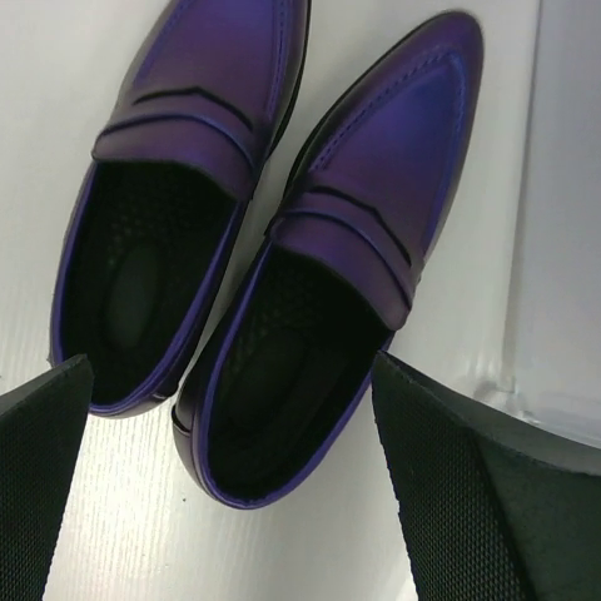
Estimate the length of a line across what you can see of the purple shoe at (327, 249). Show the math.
Actual size ≈ 7.9 cm
Endpoints: (271, 221), (414, 293)
Apparent size = √((414 - 271)² + (293 - 221)²) = 160 px
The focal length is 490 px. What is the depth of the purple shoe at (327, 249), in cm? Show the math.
Depth = focal length × actual size / apparent size = 490 × 7.9 / 160 = 24.2 cm
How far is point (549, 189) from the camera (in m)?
0.284
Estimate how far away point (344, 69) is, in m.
0.316
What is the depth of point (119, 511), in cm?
31.5
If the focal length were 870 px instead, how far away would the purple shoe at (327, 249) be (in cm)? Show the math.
Depth = focal length × actual size / apparent size = 870 × 7.9 / 160 = 43.0 cm
